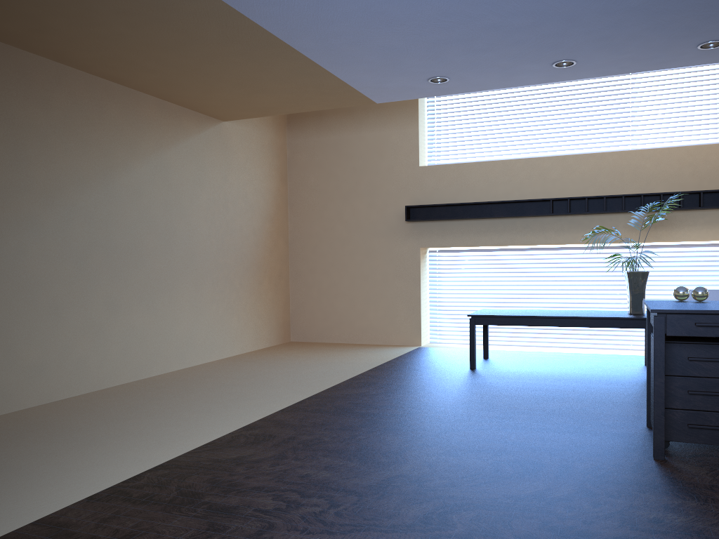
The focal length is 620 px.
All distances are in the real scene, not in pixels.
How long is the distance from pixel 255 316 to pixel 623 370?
475cm

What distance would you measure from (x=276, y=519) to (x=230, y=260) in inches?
218

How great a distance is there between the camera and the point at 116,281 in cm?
624

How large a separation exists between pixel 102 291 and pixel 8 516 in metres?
3.36

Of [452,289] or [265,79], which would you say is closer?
[265,79]

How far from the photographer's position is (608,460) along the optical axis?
3.68 meters

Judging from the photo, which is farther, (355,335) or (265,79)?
(355,335)

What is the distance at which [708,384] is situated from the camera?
3.73 m

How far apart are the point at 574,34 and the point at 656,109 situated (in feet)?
11.4

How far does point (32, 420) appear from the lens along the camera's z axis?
4.86 metres

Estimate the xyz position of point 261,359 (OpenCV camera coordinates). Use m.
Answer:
(-1.23, 0.92, 7.79)

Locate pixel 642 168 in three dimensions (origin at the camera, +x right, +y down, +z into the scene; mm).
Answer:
(3483, -1444, 7671)

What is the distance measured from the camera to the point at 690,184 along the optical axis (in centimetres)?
748

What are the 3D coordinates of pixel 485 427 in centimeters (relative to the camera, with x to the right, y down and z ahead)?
(90, 101, 445)

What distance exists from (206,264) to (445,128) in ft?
12.9

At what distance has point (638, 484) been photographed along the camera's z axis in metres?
3.27

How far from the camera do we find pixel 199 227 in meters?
7.49

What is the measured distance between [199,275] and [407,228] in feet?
9.91

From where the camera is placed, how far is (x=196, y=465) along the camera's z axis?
3.69m

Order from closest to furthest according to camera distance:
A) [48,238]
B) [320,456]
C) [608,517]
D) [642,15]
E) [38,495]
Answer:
[608,517] < [38,495] < [320,456] < [642,15] < [48,238]

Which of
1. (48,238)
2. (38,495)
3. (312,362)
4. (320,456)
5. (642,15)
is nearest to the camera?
(38,495)

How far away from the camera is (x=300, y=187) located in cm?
945

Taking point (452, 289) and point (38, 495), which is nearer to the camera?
point (38, 495)
